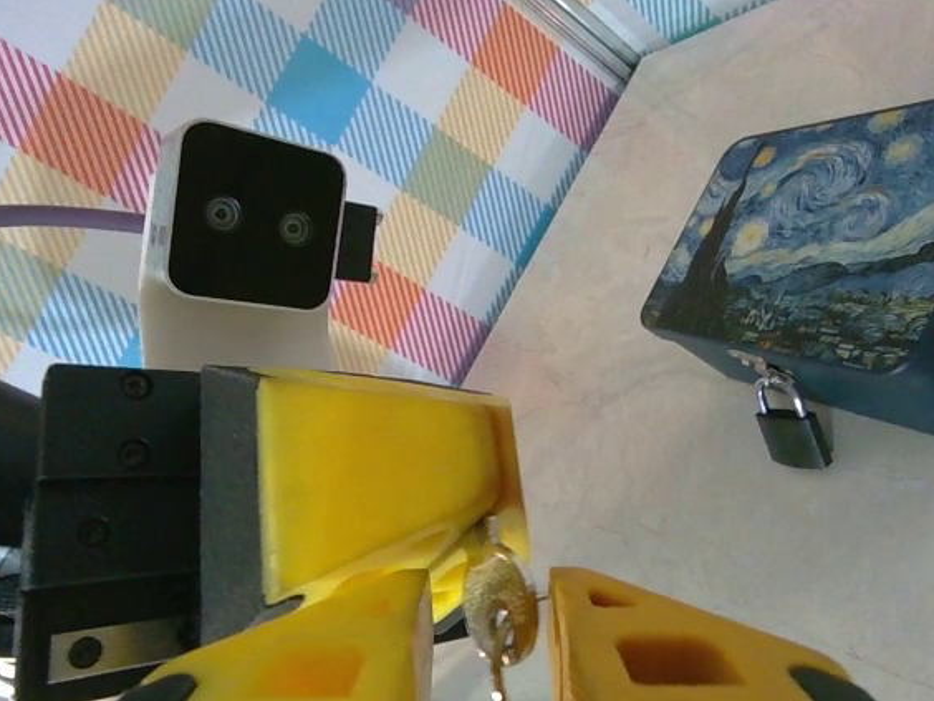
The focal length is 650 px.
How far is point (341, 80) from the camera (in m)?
0.739
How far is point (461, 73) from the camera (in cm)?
78.5
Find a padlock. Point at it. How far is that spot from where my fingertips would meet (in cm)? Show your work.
Where the fingertips would meet: pixel (487, 604), depth ≈ 9.3 cm
Padlock: pixel (792, 431), depth ≈ 32.2 cm
Forward = object depth - fingertip depth = 32.2 - 9.3 = 22.9 cm
Right of the fingertips ≈ 15.5 cm
Down from the fingertips ≈ 0.1 cm
Distance = √(forward² + right² + down²) = √(22.9² + 15.5² + 0.1²) = 27.7 cm
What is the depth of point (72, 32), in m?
0.643
